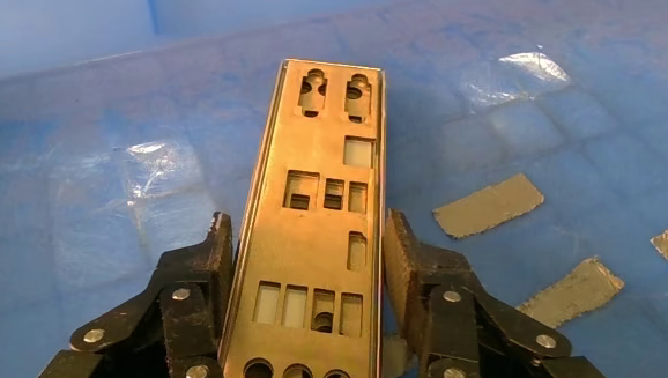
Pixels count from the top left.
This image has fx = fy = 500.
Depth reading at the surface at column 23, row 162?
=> 7.9 inches.
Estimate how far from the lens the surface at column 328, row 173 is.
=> 7.1 inches.
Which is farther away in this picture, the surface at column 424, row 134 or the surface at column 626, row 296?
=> The surface at column 424, row 134.
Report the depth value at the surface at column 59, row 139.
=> 8.4 inches.
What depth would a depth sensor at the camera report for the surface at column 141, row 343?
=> 4.2 inches.
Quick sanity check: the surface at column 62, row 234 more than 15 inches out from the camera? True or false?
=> False.
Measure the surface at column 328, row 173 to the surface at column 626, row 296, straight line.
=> 4.6 inches.
